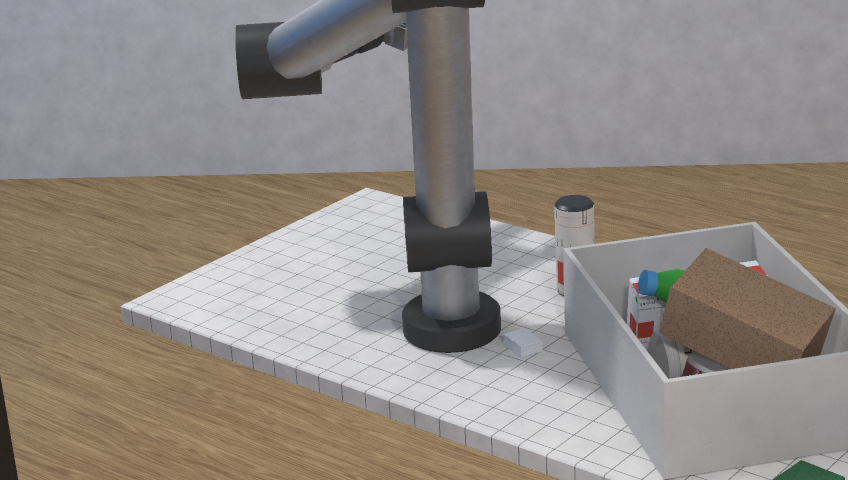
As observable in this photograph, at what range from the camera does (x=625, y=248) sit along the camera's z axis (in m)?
2.172

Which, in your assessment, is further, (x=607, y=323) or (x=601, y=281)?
(x=601, y=281)

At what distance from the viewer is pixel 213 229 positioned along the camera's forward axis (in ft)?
15.256

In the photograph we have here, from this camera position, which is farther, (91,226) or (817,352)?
(91,226)

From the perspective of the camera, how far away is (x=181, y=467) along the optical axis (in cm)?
348.4

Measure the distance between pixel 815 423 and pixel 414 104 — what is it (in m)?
0.602

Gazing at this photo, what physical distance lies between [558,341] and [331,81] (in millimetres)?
2797

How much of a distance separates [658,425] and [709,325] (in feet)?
0.446

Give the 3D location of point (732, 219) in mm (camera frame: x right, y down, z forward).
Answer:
(822, -55, 4517)

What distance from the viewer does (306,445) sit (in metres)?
3.539

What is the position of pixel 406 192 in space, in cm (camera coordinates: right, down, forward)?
(-5.0, -13.5, 482.5)

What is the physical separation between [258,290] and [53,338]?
1819 millimetres

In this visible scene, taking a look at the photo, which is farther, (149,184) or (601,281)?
(149,184)

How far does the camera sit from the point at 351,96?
490.4 centimetres

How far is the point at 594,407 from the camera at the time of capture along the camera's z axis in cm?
202.7

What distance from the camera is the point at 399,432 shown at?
3.568m

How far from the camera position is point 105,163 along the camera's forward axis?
5.054m
